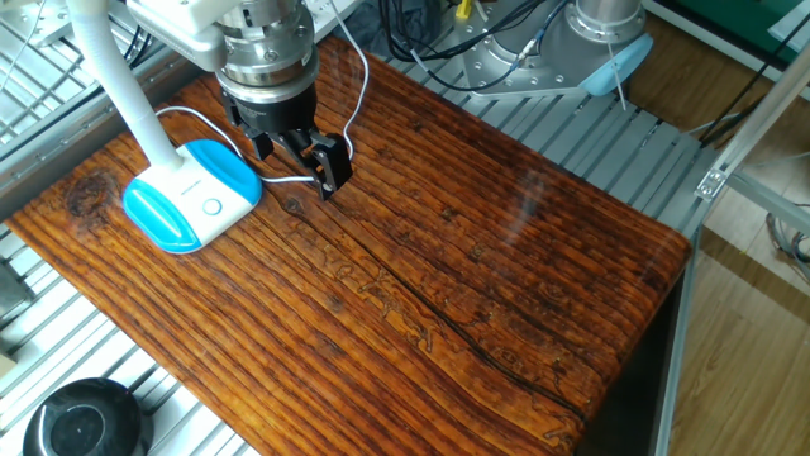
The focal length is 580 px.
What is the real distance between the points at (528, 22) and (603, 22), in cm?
14.4
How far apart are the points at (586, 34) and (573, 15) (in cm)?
3.5
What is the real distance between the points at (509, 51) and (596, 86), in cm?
18.2
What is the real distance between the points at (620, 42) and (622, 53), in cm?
1.9
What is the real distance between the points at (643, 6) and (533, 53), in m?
0.221
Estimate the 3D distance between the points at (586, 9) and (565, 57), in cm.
9.7
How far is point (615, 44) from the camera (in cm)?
83.0
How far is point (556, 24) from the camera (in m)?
0.890
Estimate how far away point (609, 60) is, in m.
0.850
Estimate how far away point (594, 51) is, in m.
0.846
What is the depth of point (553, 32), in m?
0.894
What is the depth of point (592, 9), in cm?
79.8
